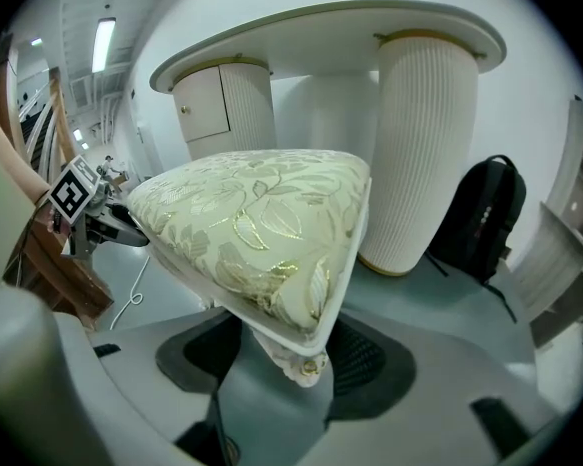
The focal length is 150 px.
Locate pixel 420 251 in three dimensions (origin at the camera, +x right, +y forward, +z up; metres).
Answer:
(0.437, 0.427, -0.060)

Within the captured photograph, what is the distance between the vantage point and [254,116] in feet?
1.438

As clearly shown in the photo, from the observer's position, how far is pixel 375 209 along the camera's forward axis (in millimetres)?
440

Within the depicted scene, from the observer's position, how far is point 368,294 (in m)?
0.508

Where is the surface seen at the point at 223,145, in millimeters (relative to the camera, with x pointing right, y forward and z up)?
(-232, 454, 305)

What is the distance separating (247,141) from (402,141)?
0.470m

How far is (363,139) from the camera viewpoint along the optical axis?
0.663m

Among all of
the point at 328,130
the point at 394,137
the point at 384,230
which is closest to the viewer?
the point at 394,137

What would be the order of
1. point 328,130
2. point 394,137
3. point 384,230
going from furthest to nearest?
point 328,130 > point 384,230 > point 394,137

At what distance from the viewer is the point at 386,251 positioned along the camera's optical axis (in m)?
0.465

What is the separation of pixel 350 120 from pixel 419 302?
0.862m

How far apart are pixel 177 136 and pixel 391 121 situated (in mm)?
1986

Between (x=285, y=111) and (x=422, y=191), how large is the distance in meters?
0.820

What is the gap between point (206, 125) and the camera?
1.341 ft

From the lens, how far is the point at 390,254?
46.2 cm

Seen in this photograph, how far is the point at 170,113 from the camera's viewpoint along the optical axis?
3.689ft

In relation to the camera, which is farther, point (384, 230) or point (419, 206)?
point (384, 230)

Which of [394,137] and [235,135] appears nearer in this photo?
[394,137]

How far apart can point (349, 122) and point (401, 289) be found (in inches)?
31.27

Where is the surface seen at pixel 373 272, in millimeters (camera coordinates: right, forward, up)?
(330, 559, -157)

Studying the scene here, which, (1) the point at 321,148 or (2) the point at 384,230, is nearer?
(2) the point at 384,230

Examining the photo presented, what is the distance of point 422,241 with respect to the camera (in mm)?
395

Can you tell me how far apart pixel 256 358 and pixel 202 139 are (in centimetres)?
73.3
